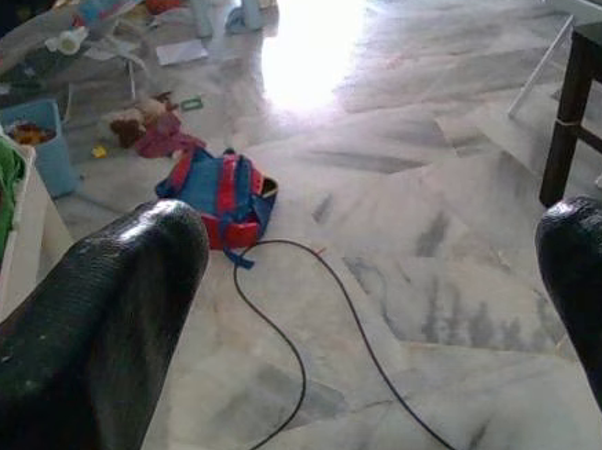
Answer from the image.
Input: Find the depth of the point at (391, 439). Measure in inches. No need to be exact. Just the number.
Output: 34
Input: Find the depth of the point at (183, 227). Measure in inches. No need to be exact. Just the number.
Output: 4
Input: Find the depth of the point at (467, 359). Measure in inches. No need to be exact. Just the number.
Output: 37
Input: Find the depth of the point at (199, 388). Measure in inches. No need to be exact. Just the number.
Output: 39
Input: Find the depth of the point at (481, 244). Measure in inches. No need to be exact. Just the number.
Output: 45
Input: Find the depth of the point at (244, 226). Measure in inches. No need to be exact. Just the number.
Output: 48
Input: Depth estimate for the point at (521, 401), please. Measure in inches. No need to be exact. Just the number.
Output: 35
